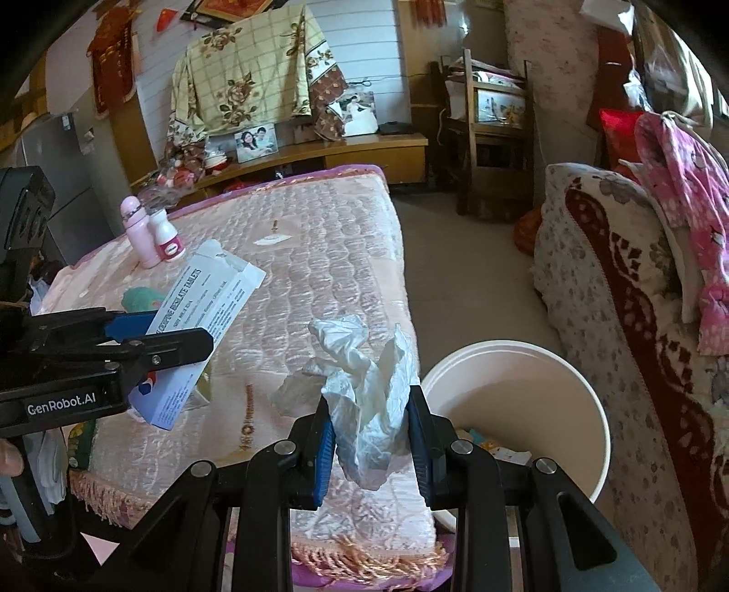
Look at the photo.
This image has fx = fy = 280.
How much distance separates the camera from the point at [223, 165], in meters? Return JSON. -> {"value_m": 1.308}
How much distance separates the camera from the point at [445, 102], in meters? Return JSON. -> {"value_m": 1.219}
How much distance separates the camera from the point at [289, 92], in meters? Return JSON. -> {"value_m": 1.117}
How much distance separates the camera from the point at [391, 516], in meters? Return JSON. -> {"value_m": 0.154}
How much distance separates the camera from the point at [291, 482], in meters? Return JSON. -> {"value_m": 0.068}
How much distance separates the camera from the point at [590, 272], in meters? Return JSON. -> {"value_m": 0.514}
